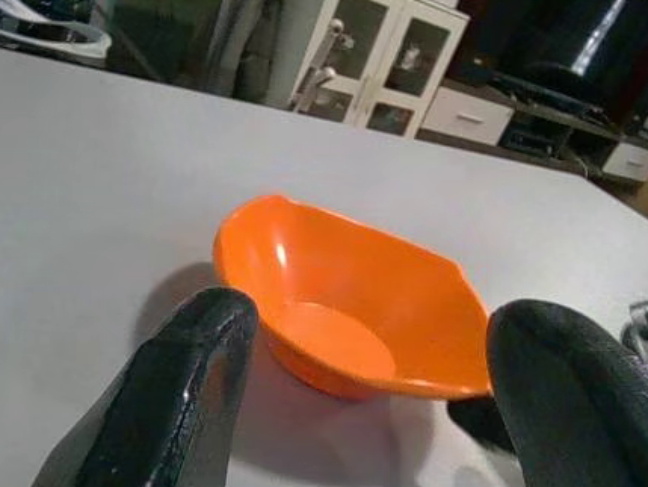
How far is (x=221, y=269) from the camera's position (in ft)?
1.088

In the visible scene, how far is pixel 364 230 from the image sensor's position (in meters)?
0.431

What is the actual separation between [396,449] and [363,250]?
14.6 centimetres

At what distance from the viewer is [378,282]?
1.399 ft

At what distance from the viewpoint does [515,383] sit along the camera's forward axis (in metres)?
0.094

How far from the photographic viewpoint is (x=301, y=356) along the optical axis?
318 mm

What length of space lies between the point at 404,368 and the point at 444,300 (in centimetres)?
5.5

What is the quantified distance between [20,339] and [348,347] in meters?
0.190

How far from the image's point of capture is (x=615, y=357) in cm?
7.5

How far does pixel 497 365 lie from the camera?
10.1 centimetres

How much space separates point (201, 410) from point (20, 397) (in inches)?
9.37

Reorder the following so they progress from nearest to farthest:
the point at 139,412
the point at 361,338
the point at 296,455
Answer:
1. the point at 139,412
2. the point at 296,455
3. the point at 361,338

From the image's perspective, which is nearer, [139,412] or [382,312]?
[139,412]

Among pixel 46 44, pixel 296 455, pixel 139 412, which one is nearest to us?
pixel 139 412

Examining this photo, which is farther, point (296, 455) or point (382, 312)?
point (382, 312)

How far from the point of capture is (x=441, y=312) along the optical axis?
406 millimetres

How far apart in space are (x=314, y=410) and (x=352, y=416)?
0.92 inches

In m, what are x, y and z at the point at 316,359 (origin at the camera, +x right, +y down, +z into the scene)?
(-0.004, 0.059, 0.312)

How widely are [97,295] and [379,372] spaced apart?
6.92 inches

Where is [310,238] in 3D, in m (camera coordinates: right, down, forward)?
(-0.009, -0.003, 0.423)

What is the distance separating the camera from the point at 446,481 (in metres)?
0.325

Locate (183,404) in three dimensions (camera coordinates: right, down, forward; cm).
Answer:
(-1.5, 1.7, 6.6)

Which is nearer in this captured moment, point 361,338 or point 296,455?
point 296,455
